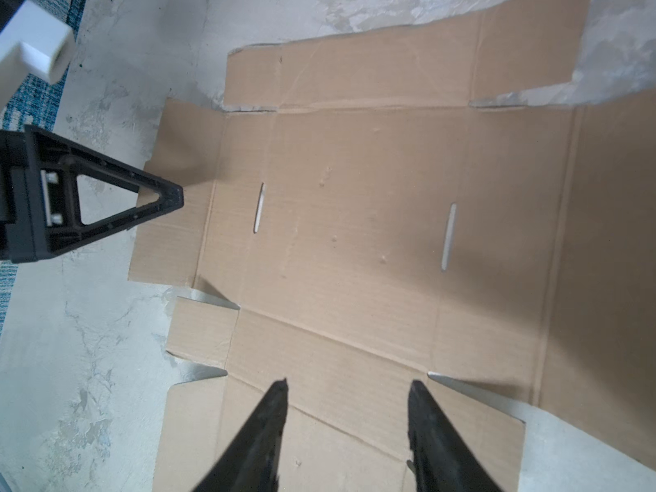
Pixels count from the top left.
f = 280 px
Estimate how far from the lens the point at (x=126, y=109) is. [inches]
Around 13.0 in.
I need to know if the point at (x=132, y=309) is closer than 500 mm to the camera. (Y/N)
Y
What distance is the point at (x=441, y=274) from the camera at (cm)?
I'd estimate 16.3 cm.
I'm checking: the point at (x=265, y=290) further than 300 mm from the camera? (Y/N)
N
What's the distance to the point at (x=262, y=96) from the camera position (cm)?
Its depth is about 23.8 cm.
